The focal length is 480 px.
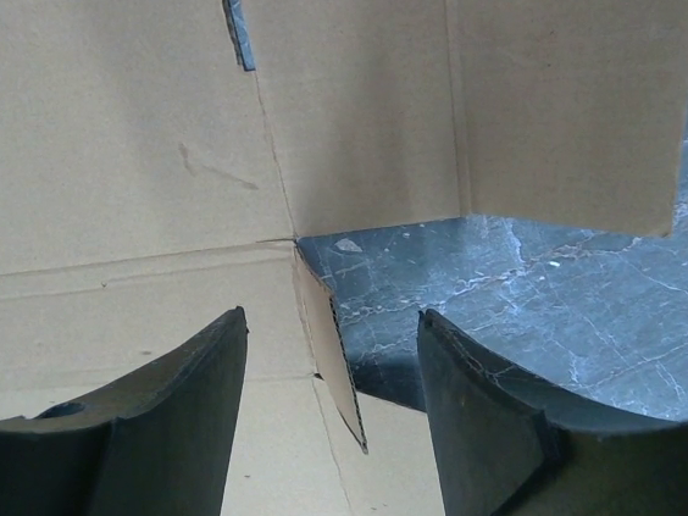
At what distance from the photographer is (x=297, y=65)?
0.151 meters

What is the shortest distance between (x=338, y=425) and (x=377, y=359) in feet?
0.130

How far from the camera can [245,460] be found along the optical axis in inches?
9.39

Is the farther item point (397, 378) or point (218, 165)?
point (397, 378)

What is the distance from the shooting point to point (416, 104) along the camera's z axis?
0.502 feet

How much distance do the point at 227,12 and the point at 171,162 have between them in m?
0.054

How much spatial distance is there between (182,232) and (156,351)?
62mm

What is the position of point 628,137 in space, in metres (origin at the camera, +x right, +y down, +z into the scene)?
(0.073, -0.031, 0.123)

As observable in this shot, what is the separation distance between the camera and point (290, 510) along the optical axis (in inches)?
10.01

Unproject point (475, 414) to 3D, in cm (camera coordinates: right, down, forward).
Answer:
(2.5, 3.0, 9.0)

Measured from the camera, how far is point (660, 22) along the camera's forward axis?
0.110 m

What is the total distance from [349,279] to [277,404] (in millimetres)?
74

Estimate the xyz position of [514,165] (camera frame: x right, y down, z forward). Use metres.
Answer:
(0.054, -0.029, 0.152)

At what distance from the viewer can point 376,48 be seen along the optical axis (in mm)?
147

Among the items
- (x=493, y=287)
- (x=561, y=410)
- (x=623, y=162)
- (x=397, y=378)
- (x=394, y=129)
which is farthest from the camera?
(x=397, y=378)

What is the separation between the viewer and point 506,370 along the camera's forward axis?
95 mm

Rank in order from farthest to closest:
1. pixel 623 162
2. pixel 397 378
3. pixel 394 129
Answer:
pixel 397 378 → pixel 394 129 → pixel 623 162

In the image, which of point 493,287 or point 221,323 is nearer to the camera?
point 221,323

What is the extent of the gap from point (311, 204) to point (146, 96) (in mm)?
66

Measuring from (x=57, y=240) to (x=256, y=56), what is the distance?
0.112 metres

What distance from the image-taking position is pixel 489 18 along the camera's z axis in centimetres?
14.0

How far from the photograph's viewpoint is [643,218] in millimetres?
128
